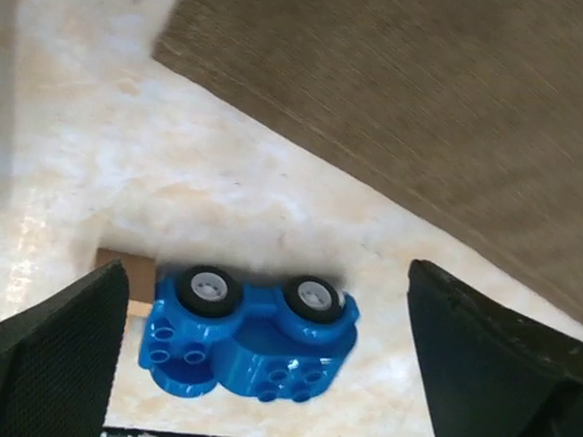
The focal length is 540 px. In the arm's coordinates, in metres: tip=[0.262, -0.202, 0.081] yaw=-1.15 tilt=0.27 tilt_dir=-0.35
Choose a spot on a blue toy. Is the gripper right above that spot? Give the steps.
Blue toy: pixel (260, 341)
Going straight down, the gripper lands at: (233, 146)
Offset right in the picture ≈ 0.005 m
Offset up in the picture ≈ -0.081 m
Picture right, in the arm's axes = (cos(yaw), sin(yaw)) = (cos(-1.15), sin(-1.15)) = (0.408, -0.913)
Picture up, in the arm's axes = (-sin(yaw), cos(yaw)) = (0.913, 0.408)
Move = offset right * picture right + offset up * picture up = 0.005 * (0.408, -0.913) + (-0.081) * (0.913, 0.408) = (-0.072, -0.038) m
Target = tip + move = (0.262, -0.202) + (-0.072, -0.038) = (0.190, -0.240) m
Distance to move = sqrt((-0.072)^2 + (-0.038)^2) = 0.081 m
Lined up (within 0.02 m)? 0.081 >= 0.02, so no
